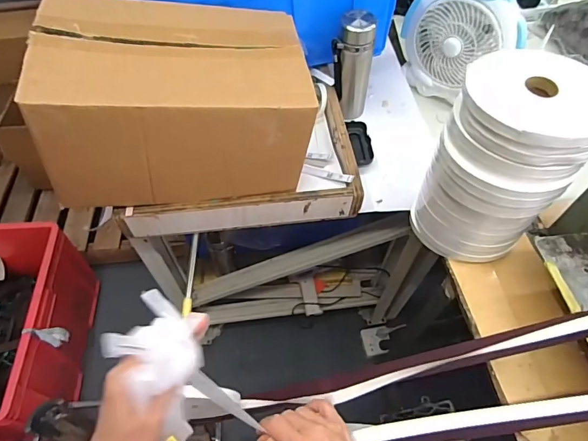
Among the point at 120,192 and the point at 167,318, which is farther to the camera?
the point at 120,192

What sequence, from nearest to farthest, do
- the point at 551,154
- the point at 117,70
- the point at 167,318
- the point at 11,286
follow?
the point at 167,318 → the point at 551,154 → the point at 117,70 → the point at 11,286

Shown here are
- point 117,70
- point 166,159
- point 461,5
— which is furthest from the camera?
point 461,5

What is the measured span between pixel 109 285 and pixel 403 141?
4.038 ft

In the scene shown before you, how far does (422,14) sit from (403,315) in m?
0.887

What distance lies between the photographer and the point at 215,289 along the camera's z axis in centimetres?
106.3

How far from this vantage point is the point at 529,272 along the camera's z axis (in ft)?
2.119

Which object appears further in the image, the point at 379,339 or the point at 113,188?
the point at 379,339

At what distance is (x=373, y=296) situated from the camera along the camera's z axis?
124.4cm

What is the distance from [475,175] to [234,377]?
1.135m

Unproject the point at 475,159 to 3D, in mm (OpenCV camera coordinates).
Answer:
(226, -76, 514)

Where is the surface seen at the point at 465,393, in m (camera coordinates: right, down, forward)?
(0.488, 0.495, 1.169)

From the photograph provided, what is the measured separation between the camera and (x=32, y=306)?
106.8cm

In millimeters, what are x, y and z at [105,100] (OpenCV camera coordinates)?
(-224, -142, 482)

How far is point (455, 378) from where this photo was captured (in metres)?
1.186

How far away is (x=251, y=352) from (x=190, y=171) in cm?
95.3

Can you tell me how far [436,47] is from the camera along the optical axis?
0.892 metres

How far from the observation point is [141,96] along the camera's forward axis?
0.500m

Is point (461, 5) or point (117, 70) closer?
point (117, 70)

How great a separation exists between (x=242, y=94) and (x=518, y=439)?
57.1cm

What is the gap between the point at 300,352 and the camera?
1391mm

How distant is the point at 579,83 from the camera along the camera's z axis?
485mm

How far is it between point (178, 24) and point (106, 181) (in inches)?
10.08
